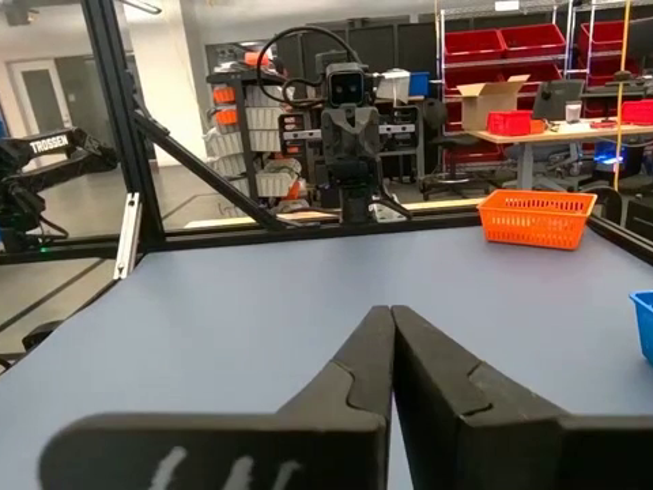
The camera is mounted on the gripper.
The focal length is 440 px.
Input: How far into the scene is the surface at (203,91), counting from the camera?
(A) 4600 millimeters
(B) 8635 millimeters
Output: A
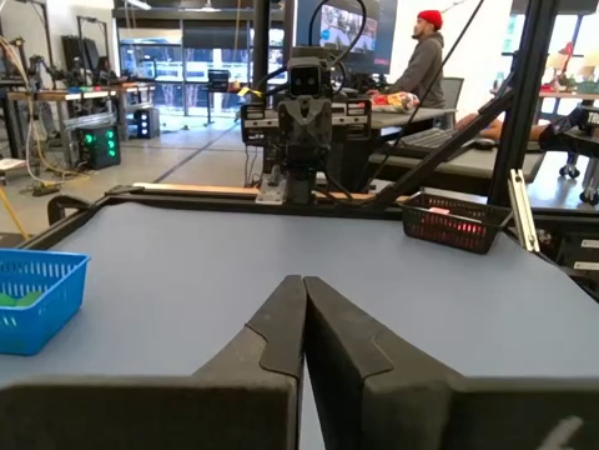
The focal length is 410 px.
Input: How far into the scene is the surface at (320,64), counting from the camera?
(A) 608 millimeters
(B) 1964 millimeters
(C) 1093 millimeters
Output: A
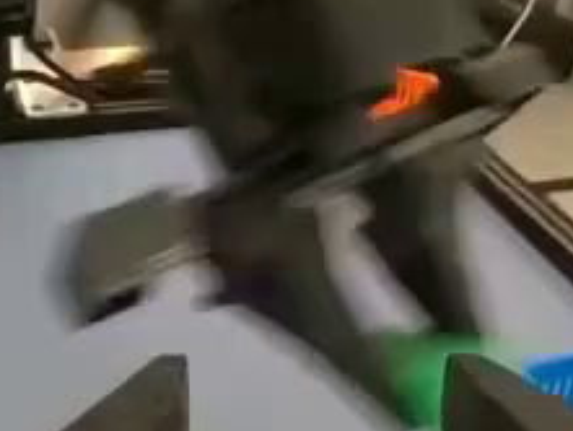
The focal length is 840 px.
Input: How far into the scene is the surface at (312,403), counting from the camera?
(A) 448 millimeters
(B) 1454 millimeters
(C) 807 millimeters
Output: A
